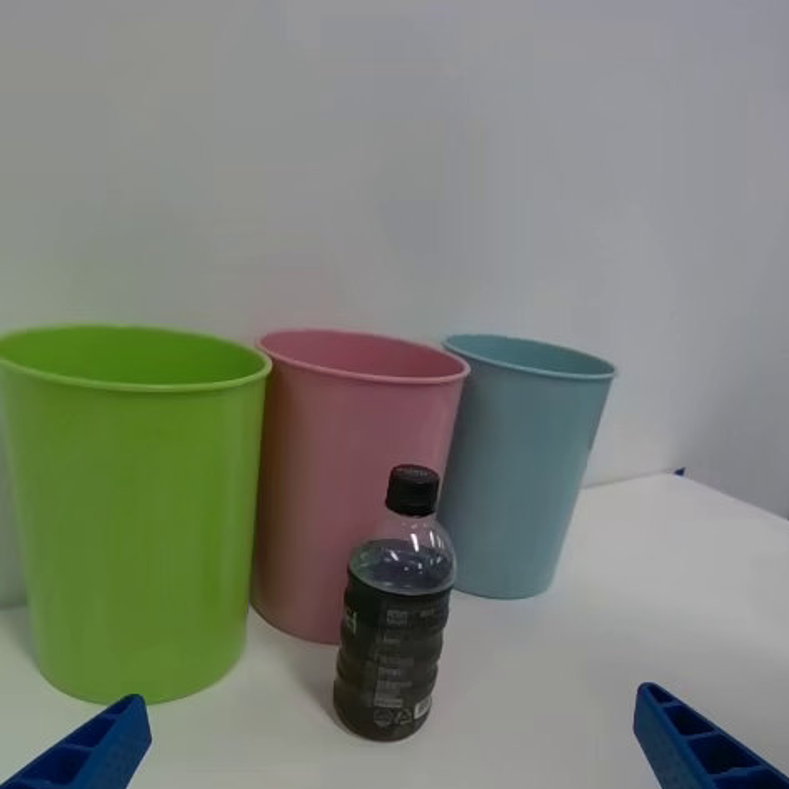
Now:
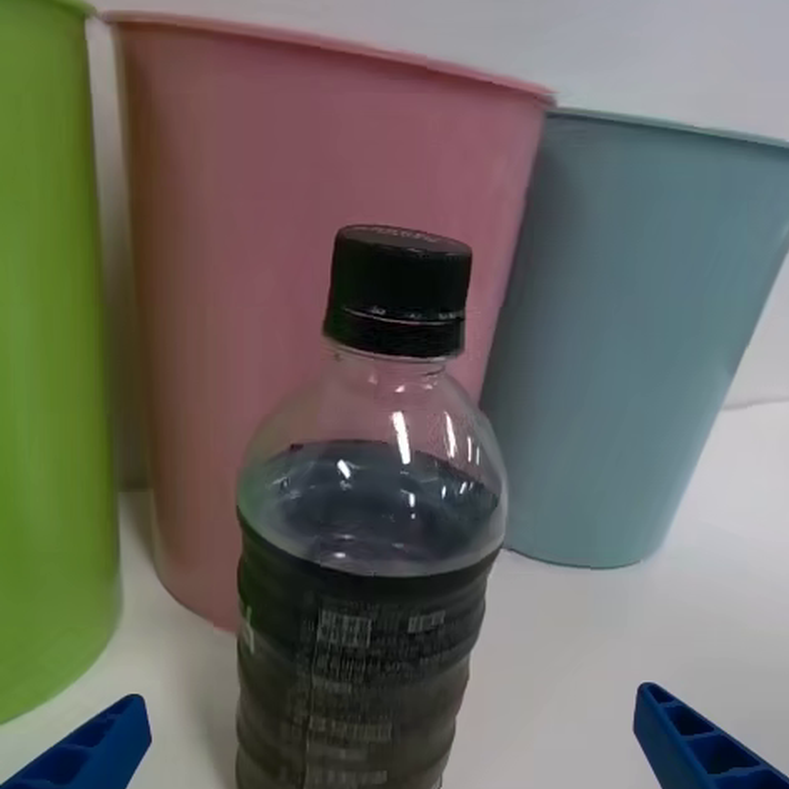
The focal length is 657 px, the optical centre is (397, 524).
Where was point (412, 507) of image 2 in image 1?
[420, 569]
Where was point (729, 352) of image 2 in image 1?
[575, 472]
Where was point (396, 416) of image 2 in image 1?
[412, 534]
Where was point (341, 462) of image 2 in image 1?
[392, 551]
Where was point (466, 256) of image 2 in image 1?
[436, 479]
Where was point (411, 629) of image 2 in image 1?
[421, 616]
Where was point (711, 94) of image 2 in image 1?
[570, 298]
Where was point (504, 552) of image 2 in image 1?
[457, 592]
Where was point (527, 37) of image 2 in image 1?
[454, 288]
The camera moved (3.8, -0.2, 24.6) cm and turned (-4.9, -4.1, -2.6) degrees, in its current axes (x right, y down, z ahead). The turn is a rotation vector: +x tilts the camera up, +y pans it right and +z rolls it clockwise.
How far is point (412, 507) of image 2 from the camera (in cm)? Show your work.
Same point in image 1: (420, 569)
Lens distortion: small
With the camera's turn undone = (420, 569) rotated by (4.9, 4.1, 2.6) degrees = (466, 515)
Shift in x = 466 − 412 = 54 px
Pixels from centre = 466 − 397 = 69 px
Depth = (focal length × move right − pixels from centre × move ahead) / shift = (657 × 3.8 − 69 × 24.6) / 54 = (2496.6 − 1697.4) / 54 = 799.2 / 54 = 14.8 cm
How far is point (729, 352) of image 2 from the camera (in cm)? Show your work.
Same point in image 1: (575, 472)
Lens distortion: small
With the camera's turn undone = (575, 472) rotated by (4.9, 4.1, 2.6) degrees = (632, 423)
Shift in x = 632 − 729 = -97 px
Pixels from centre = 632 − 397 = 235 px
Depth = (focal length × move right − pixels from centre × move ahead) / shift = (657 × 3.8 − 235 × 24.6) / (-97) = (2496.6 − 5781) / (-97) = -3284.4 / (-97) = 33.9 cm
